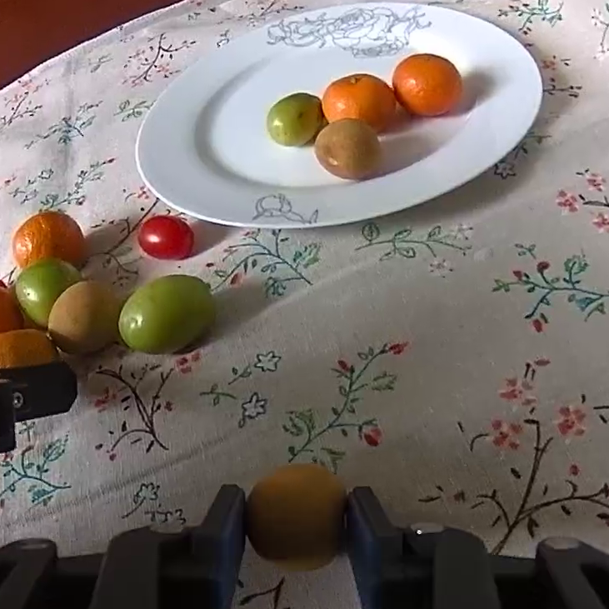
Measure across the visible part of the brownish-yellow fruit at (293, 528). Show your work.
Actual size: about 2.4 cm
Opposite edges: (291, 568), (298, 464)
Size in pixels = sqrt((298 - 291)^2 + (568 - 464)^2) = 104 px
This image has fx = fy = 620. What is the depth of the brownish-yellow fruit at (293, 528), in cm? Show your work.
Depth = focal length * actual size / size in pixels = 620 * 2.4 / 104 = 14.3 cm
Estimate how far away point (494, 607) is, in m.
0.07
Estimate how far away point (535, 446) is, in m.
0.17
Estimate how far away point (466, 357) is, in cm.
19.4
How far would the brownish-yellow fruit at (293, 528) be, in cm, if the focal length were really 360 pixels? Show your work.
Depth = focal length * actual size / size in pixels = 360 * 2.4 / 104 = 8.3 cm
